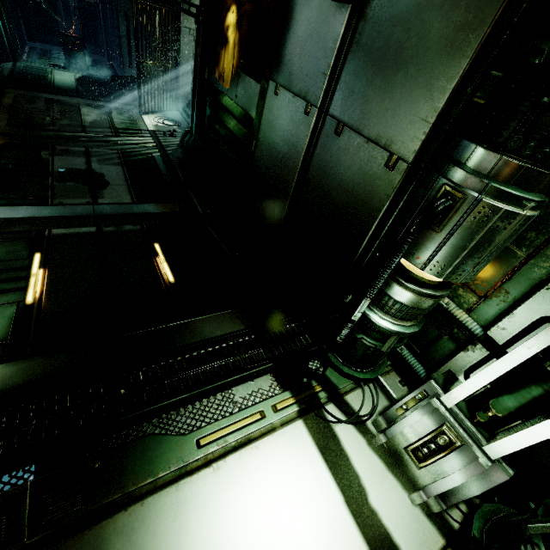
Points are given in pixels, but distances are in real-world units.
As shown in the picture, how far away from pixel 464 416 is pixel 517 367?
62cm

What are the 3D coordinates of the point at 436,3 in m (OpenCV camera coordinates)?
(1.47, -2.48, 2.51)

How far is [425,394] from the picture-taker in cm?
254

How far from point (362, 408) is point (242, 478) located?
56.2 inches

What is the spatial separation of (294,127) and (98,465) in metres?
4.82

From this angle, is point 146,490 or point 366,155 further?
point 366,155

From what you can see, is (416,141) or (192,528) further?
(416,141)

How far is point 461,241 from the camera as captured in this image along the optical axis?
6.28ft

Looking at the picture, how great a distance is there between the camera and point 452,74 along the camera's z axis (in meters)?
2.48

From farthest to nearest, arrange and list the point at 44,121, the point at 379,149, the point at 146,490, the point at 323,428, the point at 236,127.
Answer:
the point at 44,121 → the point at 236,127 → the point at 379,149 → the point at 323,428 → the point at 146,490

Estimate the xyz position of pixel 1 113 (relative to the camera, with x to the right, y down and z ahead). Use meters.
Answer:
(-7.04, -4.15, 7.07)

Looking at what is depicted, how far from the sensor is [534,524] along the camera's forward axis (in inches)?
75.5

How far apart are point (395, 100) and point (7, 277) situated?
503cm

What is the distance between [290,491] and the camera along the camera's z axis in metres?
2.28

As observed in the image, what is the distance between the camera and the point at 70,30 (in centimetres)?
1125

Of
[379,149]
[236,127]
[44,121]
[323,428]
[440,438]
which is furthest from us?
[44,121]

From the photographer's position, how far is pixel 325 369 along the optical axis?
3211 millimetres

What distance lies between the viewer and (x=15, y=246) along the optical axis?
3.97 m

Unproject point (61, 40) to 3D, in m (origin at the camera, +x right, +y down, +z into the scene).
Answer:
(-8.99, -9.86, 11.58)

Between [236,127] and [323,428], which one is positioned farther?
[236,127]

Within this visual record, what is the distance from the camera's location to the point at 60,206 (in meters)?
5.08

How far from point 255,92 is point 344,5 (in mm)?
2339

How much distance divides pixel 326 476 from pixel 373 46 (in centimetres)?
445
